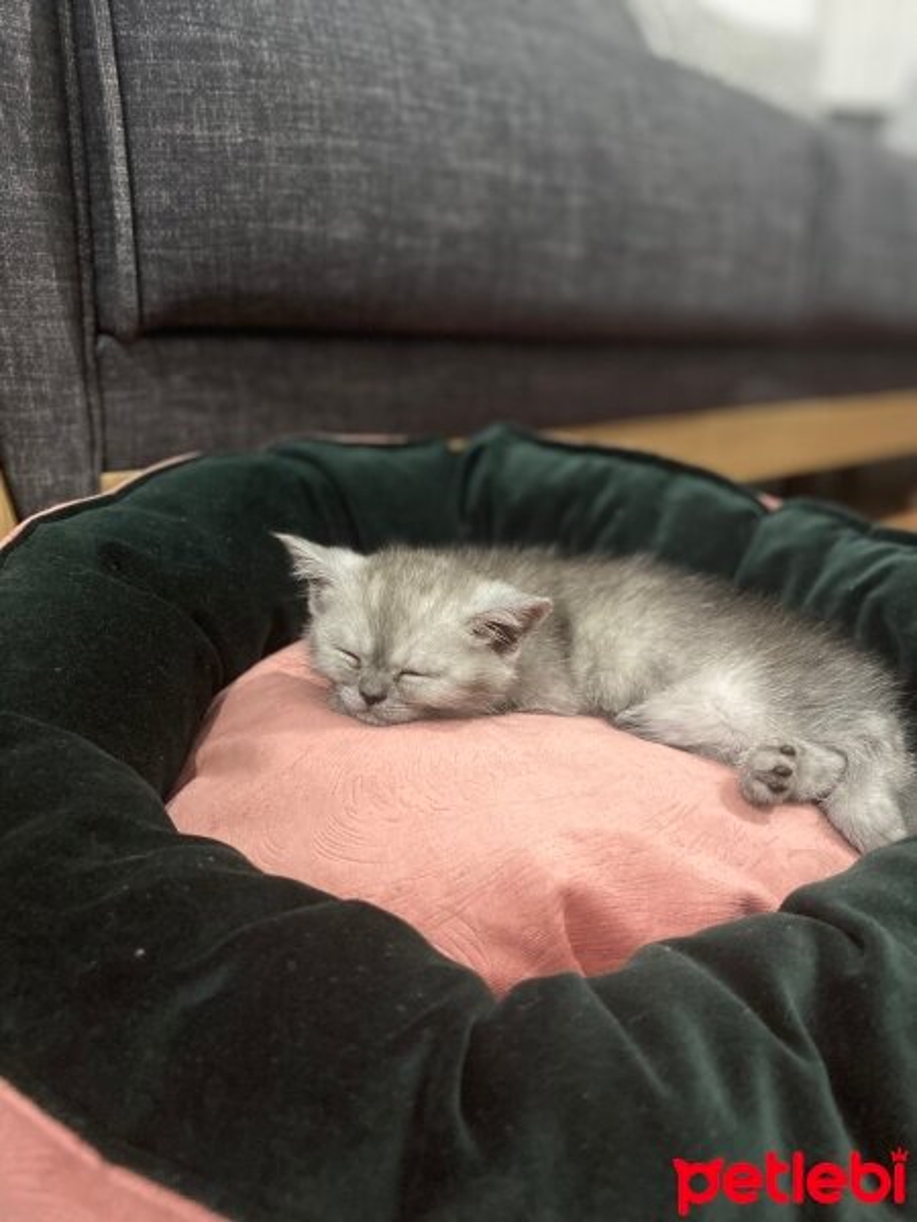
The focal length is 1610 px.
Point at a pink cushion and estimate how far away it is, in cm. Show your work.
Position in the image: (494, 823)
Edge pixels: (188, 768), (842, 866)
Size in pixels = √((842 - 188)² + (866 - 768)²) = 661 px
Real size ≈ 25.0 cm
Distance = focal length × real size / size in pixels = 1610 × 25.0 / 661 = 60.9 cm
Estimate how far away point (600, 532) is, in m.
0.852
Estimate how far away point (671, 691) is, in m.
0.695
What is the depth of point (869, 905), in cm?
54.4
